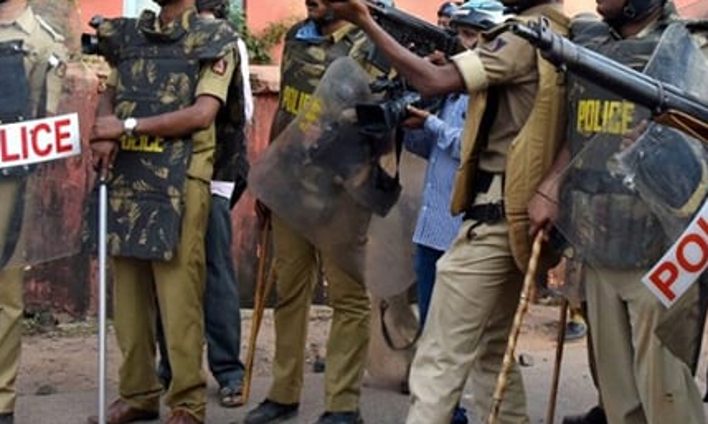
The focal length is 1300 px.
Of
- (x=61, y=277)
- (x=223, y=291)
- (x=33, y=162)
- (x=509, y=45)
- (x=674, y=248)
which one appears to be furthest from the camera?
(x=61, y=277)

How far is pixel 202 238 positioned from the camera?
18.9 feet

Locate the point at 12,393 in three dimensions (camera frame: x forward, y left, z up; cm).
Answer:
(581, 148, -79)

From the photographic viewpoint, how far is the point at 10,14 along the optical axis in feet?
18.9

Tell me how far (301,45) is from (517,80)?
1855 millimetres

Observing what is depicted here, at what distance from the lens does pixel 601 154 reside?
4.15 m

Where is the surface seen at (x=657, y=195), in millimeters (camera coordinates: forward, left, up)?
(3808, -899, 48)

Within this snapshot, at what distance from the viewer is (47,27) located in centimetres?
578

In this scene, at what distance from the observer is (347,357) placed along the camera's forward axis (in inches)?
230

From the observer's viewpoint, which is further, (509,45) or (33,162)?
(33,162)

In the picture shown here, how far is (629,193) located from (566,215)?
24cm

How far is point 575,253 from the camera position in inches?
170

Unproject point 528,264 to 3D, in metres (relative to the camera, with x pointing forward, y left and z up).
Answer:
(4.29, -0.58, -0.17)

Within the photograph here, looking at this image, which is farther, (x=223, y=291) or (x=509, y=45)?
(x=223, y=291)

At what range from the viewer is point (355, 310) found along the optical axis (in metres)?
5.87

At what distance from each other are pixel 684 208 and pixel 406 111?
1958 mm

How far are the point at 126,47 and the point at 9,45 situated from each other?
489 mm

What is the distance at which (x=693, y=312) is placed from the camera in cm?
391

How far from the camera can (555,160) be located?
4372 millimetres

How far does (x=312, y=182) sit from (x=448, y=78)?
1.47 m

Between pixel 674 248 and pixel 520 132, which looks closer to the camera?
pixel 674 248

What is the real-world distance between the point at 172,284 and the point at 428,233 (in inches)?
44.9

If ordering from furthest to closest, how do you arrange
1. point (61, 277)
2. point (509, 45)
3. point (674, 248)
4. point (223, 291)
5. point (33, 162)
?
point (61, 277) > point (223, 291) > point (33, 162) > point (509, 45) > point (674, 248)
